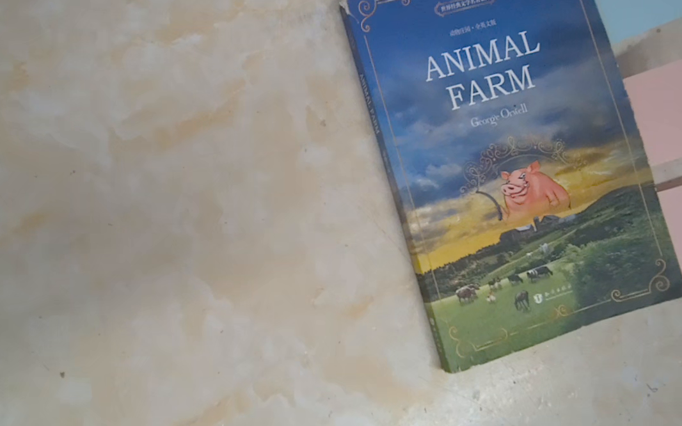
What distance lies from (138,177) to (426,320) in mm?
171

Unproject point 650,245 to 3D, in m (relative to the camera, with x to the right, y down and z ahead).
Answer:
(0.170, 0.017, 0.280)

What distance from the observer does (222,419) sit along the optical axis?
8.21 inches

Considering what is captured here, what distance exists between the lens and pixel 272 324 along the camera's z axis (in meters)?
0.221

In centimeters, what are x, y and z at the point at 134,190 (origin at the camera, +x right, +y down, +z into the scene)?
(-10.8, -1.0, 20.7)

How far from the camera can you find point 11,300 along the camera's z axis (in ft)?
0.601

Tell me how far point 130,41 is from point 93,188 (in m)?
0.077

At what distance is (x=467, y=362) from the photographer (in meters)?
0.245

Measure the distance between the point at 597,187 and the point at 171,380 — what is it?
257mm

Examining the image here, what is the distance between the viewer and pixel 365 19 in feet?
0.815

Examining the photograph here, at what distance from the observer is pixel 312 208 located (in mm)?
235

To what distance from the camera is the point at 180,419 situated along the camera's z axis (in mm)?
202

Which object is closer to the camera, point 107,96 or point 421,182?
point 107,96

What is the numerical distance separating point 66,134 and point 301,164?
0.124 meters

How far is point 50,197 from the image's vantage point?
7.62 inches

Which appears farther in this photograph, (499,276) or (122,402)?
(499,276)

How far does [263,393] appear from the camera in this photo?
21.6cm

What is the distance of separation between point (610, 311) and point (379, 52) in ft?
0.614

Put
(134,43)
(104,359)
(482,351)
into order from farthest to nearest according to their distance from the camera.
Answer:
(482,351) > (134,43) > (104,359)

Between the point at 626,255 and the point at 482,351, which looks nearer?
the point at 482,351

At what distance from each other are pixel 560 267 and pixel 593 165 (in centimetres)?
5.9

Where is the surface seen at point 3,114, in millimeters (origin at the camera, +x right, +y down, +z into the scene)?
(-171, -47, 191)

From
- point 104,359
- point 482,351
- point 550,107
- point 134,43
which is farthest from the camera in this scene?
point 550,107
